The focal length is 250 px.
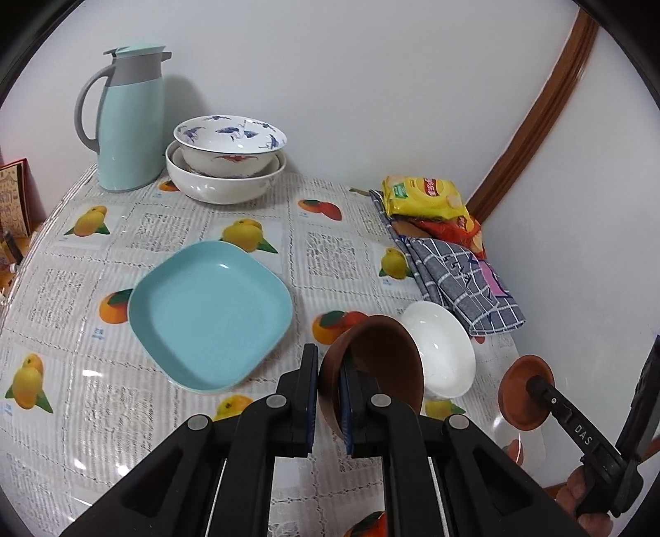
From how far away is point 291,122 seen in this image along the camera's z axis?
16.26 inches

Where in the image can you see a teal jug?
(128, 120)

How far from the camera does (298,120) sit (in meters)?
0.412

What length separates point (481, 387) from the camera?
1.050ft

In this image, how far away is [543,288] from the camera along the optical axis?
459 mm

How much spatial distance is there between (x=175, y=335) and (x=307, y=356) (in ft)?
0.555

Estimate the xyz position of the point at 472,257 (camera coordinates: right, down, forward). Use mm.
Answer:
(297, -60, 448)

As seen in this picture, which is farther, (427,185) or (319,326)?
(427,185)

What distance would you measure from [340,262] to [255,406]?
12.13 inches

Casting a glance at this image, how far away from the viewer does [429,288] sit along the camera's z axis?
377 mm

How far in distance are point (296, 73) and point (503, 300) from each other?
59.9 cm

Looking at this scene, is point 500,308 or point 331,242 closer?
point 331,242

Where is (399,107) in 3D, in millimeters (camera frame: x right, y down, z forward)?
(153, -374, 415)

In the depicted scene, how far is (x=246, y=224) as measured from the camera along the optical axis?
332 mm

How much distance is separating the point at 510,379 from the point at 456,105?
1.858 ft

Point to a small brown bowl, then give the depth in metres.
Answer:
[380,364], 0.141 metres

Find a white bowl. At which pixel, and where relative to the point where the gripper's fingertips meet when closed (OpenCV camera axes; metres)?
(448, 351), offset (0.159, 0.048, 0.164)

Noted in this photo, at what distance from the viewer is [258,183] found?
313 millimetres

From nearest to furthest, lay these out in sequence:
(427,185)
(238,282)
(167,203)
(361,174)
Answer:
(238,282) < (167,203) < (427,185) < (361,174)

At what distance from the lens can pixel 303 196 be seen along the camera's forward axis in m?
0.441
